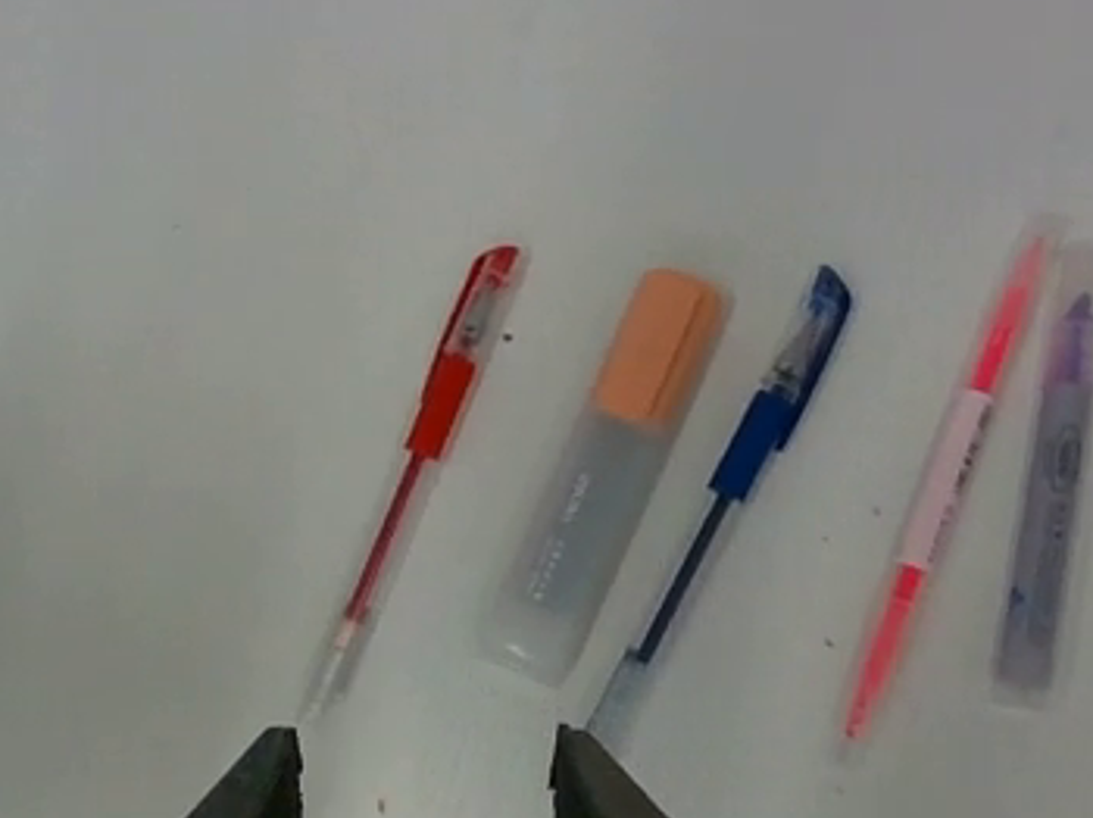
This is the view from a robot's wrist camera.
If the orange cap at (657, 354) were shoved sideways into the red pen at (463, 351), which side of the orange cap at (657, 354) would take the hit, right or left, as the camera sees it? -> left
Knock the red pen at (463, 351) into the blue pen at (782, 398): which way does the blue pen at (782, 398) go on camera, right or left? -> right
